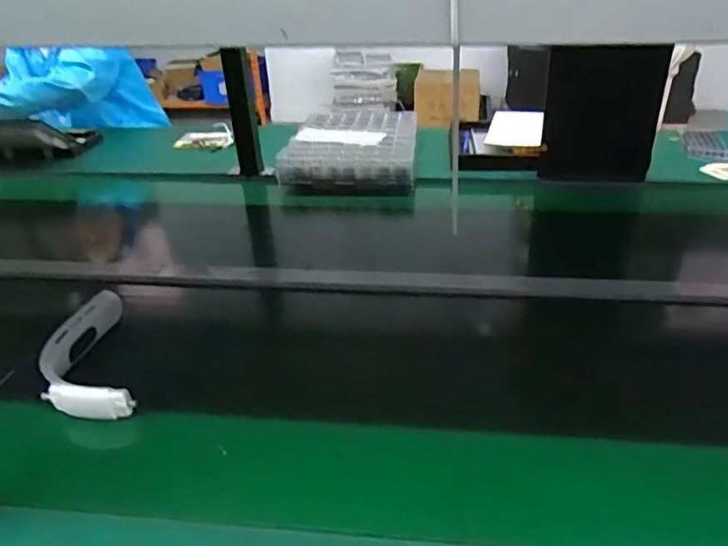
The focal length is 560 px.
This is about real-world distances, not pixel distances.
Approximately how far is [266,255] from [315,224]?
0.572ft

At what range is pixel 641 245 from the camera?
1.298 m

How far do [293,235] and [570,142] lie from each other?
0.666m

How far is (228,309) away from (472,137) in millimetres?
1237

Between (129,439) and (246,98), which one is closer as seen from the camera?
(129,439)

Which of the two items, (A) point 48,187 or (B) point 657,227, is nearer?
(B) point 657,227

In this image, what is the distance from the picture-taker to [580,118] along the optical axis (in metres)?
1.162

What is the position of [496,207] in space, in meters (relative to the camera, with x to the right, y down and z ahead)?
(0.305, -0.151, 1.270)

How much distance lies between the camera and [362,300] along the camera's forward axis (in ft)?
4.998

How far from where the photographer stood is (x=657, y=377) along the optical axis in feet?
2.791

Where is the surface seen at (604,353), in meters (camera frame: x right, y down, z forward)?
(0.405, 0.136, 0.923)

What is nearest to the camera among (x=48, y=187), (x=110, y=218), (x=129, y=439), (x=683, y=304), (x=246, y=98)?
(x=129, y=439)

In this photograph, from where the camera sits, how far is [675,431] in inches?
32.26

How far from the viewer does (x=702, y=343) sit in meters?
0.793

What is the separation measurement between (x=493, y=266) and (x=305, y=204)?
1.511 feet

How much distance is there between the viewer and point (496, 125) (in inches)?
55.09

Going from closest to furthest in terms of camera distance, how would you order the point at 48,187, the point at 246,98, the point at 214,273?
1. the point at 214,273
2. the point at 246,98
3. the point at 48,187

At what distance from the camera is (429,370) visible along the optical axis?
5.119 feet

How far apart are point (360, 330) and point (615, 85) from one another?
86.5cm

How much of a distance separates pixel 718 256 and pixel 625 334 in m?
0.655

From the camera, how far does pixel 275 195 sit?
1264mm

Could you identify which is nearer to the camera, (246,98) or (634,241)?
(246,98)

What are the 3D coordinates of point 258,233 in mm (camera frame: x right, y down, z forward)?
(-259, -98, 1393)
